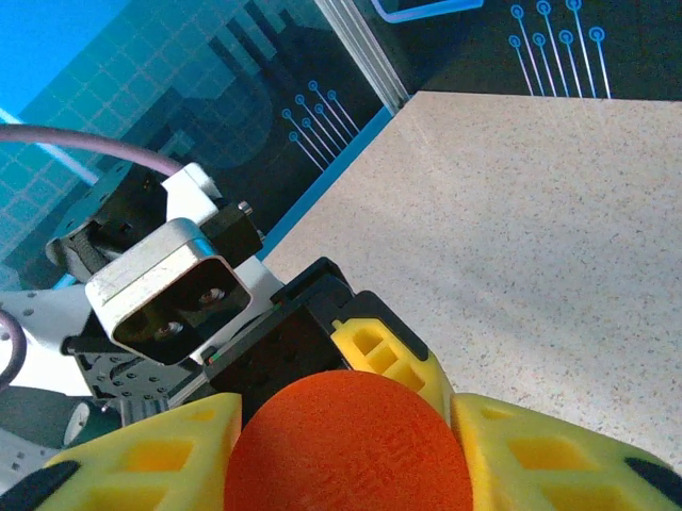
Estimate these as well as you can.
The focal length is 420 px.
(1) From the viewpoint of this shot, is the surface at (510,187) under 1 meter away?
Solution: yes
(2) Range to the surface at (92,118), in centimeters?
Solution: It's roughly 62.6 centimeters from the lens.
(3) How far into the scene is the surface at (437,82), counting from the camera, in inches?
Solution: 28.9 inches from the camera.
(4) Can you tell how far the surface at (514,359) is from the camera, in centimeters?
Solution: It's about 38.4 centimeters away.
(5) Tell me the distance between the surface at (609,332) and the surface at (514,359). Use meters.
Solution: approx 0.081 meters
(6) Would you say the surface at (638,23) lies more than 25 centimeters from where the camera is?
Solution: yes
